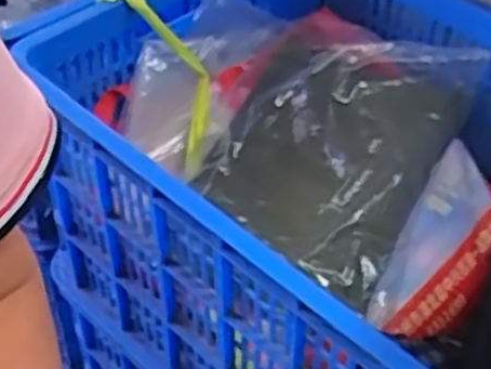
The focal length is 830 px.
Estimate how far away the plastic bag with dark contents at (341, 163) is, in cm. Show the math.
Edge pixels: (487, 51), (352, 307)
True span ≈ 30.1 cm
Span in the image = √((487 − 352)² + (307 − 51)²) = 289 px
Distance = focal length × true span ÷ span in the image = 830 × 30.1 ÷ 289 = 86.4 cm
